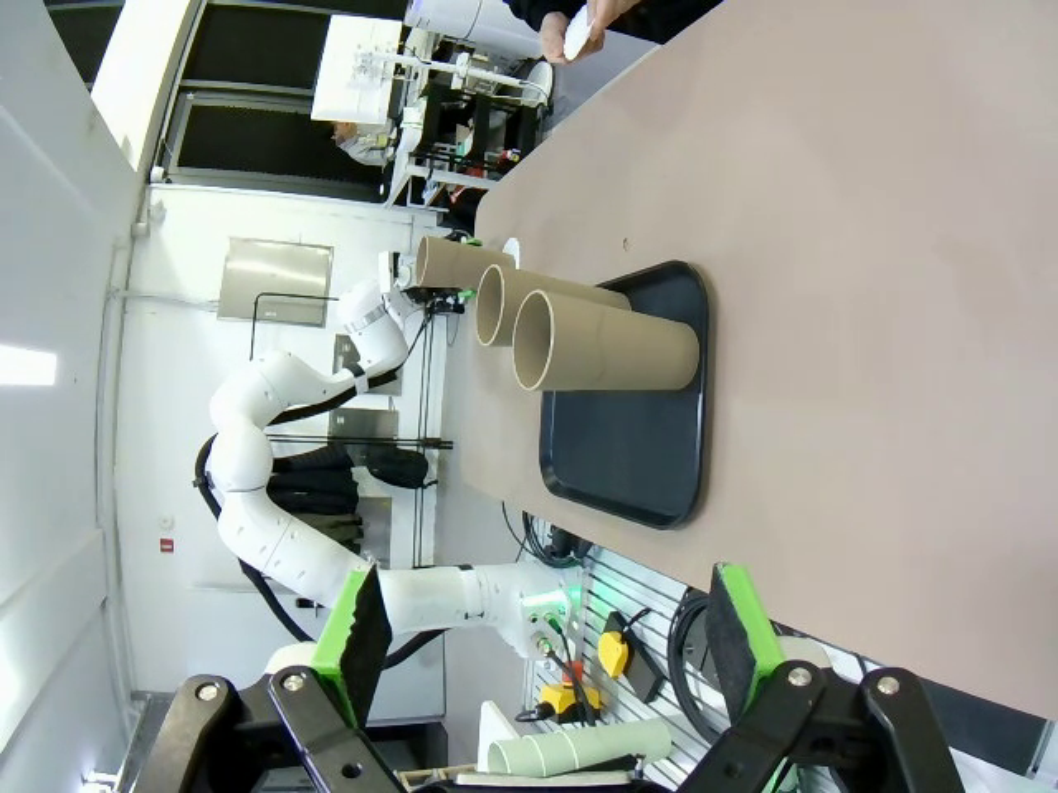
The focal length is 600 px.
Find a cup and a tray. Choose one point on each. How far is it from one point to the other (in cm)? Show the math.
Cup: at (574, 346), depth ~ 47.9 cm
Tray: at (622, 453), depth ~ 65.8 cm
Offset across the image ~ 11.8 cm
Depth offset = 65.8 - 47.9 = 17.9 cm
Straight-line distance = sqrt(offset across the image**2 + depth offset**2) = sqrt(11.8**2 + 17.9**2) = 21.4 cm
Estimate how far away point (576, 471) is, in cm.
75.9
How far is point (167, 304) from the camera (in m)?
3.617
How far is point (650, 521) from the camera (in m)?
0.580
